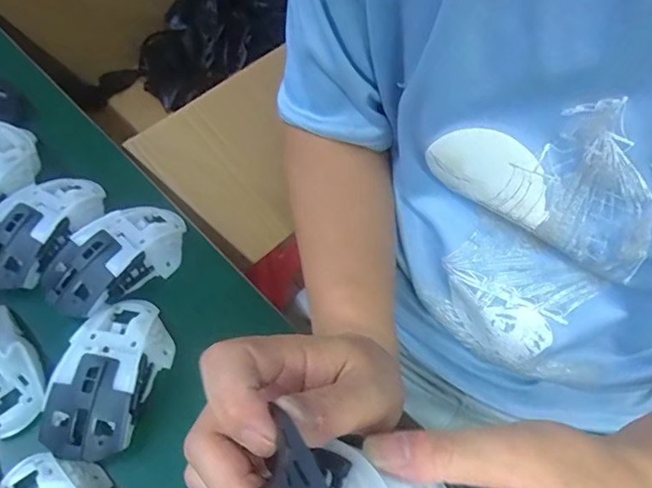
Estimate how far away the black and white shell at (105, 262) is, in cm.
37.7
